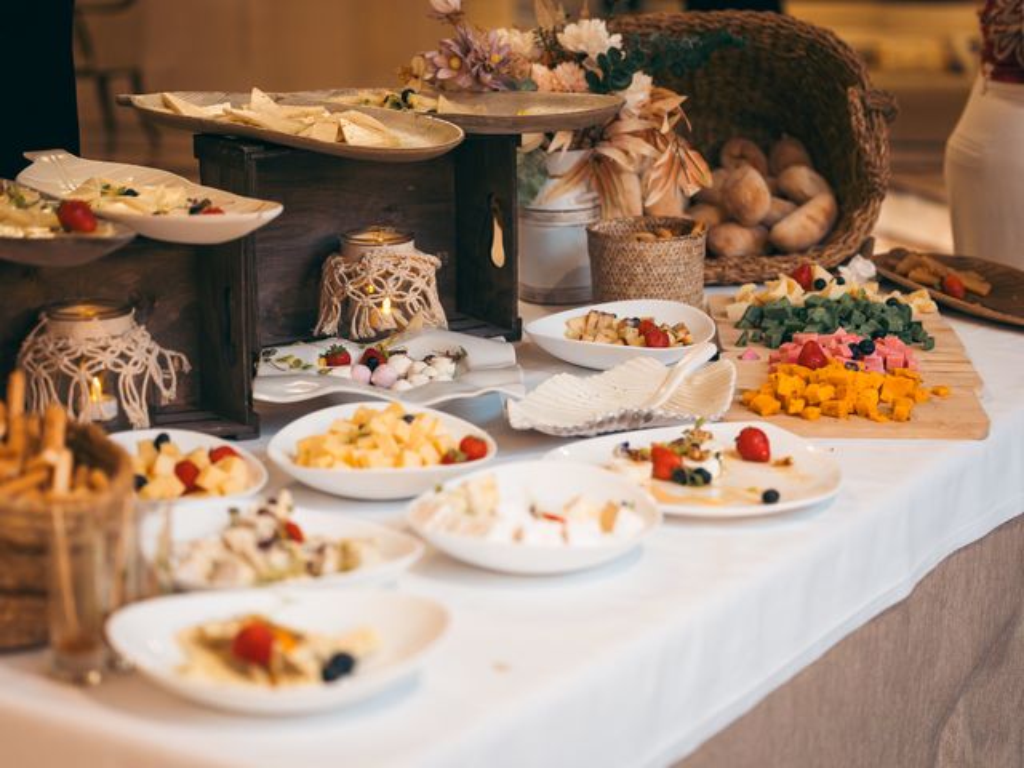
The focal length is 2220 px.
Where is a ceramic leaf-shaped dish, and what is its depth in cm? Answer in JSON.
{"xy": [623, 399], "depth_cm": 206.9}
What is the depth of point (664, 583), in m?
1.73
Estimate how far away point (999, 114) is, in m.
2.84
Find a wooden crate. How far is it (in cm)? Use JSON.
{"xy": [365, 200], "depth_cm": 229.0}
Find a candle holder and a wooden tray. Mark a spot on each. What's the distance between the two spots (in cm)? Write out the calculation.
Candle holder: at (98, 364), depth: about 191.9 cm
Wooden tray: at (402, 124), depth: about 220.2 cm
Offset in the image plane: about 34.6 cm
Depth offset = 220.2 - 191.9 = 28.3 cm
Distance = sqrt(offset in the image plane^2 + depth offset^2) = sqrt(34.6^2 + 28.3^2) = 44.7 cm
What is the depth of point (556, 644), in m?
1.63
